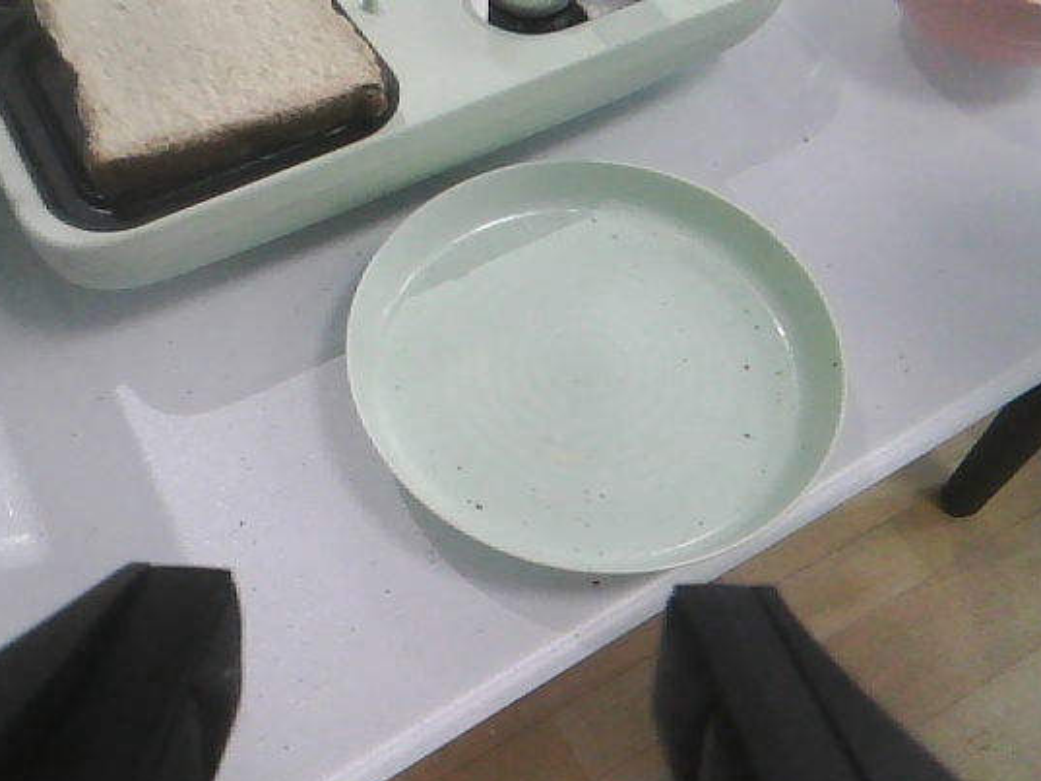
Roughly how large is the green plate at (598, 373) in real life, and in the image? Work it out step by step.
True size ~ 18.3 cm
Opposite edges: (349, 368), (842, 368)
Size in pixels = 842 - 349 = 493 px
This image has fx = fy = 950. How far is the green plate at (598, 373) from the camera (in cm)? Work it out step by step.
Distance = focal length * true size / size in pixels = 950 * 18.3 / 493 = 35.3 cm
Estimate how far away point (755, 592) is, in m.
0.106
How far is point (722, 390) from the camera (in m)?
0.367
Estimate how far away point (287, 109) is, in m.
0.333
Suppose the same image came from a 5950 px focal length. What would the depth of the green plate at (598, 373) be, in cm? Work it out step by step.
Distance = focal length * true size / size in pixels = 5950 * 18.3 / 493 = 220.9 cm
